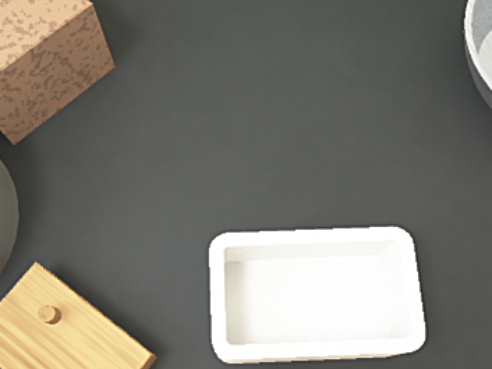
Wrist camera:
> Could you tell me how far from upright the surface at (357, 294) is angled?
90 degrees
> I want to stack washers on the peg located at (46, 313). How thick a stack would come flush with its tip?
9 millimeters
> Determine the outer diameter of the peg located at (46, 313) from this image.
7 millimeters
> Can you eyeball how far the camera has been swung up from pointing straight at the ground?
21 degrees
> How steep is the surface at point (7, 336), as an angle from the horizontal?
0 degrees
